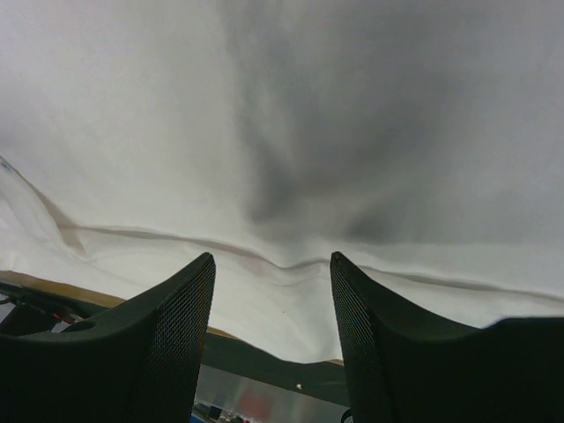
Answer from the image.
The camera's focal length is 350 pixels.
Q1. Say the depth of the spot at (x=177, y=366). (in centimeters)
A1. 9.8 centimetres

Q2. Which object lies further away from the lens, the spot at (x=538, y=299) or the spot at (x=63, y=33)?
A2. the spot at (x=538, y=299)

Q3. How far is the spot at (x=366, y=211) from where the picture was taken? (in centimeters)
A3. 13.6 centimetres

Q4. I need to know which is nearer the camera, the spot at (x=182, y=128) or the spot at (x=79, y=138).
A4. the spot at (x=182, y=128)

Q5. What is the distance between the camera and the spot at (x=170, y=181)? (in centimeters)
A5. 16.6 centimetres

